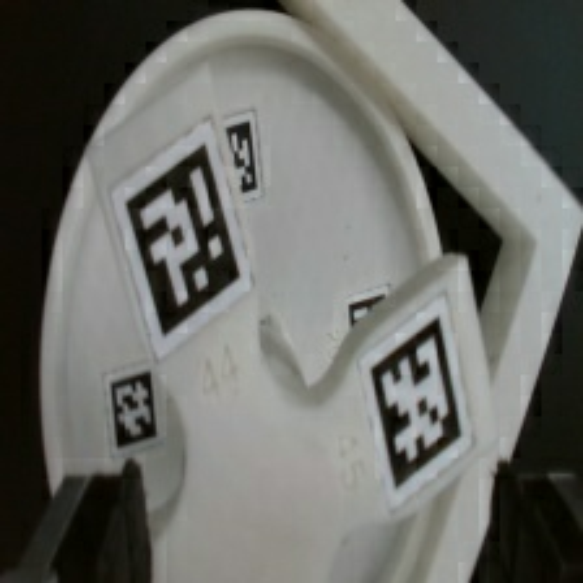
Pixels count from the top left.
In the comparison between the surface at (199, 160) and the surface at (152, 448), the closer to the camera is the surface at (199, 160).
The surface at (76, 165) has a depth from the camera of 20.6 centimeters.
From the lens, the surface at (102, 448) is about 21.0 centimeters away.
From the lens, the surface at (3, 459) is about 20.9 centimeters away.
The camera is separated from the surface at (568, 193) by 20.7 centimeters.
The camera's distance to the surface at (29, 503) comes out to 21.1 centimeters.
